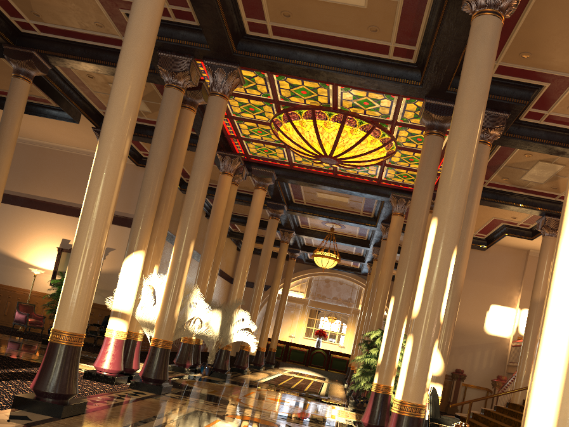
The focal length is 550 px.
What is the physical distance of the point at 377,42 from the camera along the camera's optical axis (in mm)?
9235

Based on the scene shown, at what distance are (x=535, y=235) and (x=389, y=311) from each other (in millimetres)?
9341

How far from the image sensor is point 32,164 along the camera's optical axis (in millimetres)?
19744

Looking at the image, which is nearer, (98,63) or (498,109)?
(498,109)

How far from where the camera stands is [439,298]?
585cm

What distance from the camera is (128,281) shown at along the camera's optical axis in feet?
32.0

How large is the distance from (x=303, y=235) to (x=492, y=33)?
1740 cm

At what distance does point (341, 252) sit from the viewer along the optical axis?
88.5 feet

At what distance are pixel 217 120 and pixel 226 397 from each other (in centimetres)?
522

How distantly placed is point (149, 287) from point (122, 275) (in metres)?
0.60

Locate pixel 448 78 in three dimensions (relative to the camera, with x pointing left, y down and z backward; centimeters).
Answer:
(-258, -211, -917)

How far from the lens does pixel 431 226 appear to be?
6.15 meters

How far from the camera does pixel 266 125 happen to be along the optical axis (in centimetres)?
1343

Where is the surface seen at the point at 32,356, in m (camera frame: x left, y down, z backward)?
(5.10, 2.90, -11.21)

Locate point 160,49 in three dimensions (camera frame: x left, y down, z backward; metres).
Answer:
(2.20, -2.82, -10.56)

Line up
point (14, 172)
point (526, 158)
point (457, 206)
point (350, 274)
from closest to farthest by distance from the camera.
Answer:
1. point (457, 206)
2. point (526, 158)
3. point (14, 172)
4. point (350, 274)

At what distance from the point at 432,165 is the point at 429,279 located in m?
4.24

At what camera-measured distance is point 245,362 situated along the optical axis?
18.0 meters

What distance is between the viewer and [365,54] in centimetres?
962

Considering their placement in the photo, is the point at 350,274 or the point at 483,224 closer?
the point at 483,224

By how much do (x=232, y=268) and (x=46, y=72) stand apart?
20.1 m

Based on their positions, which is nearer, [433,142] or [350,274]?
[433,142]

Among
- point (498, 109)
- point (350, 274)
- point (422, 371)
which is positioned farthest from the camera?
point (350, 274)
